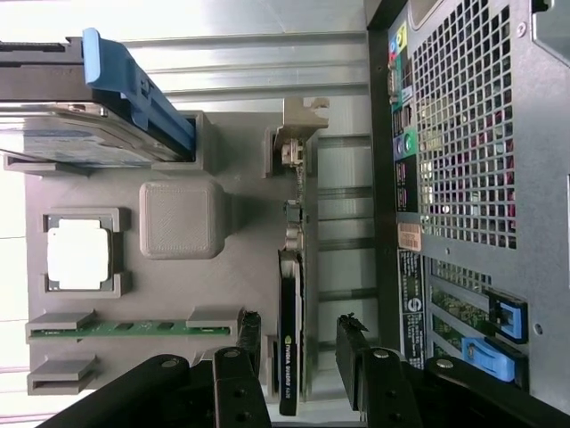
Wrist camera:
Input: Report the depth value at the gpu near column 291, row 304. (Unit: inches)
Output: 7.5 inches
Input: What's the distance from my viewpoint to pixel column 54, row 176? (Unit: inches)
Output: 10.0 inches
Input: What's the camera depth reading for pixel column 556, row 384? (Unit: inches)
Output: 4.5 inches
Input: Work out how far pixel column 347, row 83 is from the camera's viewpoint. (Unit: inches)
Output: 10.6 inches
